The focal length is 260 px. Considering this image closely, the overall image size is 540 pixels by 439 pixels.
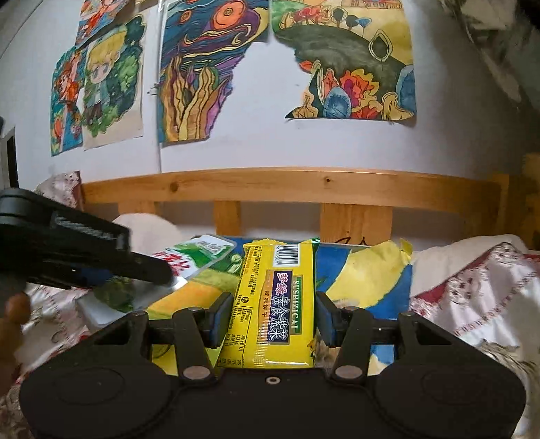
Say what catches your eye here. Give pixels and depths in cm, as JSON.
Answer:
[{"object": "yellow snack packet", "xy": [276, 301], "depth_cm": 12.7}]

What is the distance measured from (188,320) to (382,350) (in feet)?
0.679

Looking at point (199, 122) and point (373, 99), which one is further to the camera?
point (199, 122)

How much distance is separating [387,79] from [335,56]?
0.101m

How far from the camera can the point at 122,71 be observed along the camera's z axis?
50.6cm

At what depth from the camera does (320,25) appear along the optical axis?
1.236 feet

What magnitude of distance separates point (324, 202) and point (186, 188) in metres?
0.250

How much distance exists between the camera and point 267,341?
0.352ft

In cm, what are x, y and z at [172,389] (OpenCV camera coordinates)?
(-2.2, 3.7, 4.5)

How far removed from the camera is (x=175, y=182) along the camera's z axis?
0.469 m

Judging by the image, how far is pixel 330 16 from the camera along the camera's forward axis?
1.198ft

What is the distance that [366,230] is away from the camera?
1.298 feet

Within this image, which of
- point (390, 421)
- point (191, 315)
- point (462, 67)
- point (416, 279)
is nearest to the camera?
point (390, 421)

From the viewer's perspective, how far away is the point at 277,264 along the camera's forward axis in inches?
5.95

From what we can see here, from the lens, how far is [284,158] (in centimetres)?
47.0

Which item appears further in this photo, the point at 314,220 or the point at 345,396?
the point at 314,220

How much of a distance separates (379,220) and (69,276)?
401mm

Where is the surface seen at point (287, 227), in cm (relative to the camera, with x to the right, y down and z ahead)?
(3.0, 1.3, 44.3)
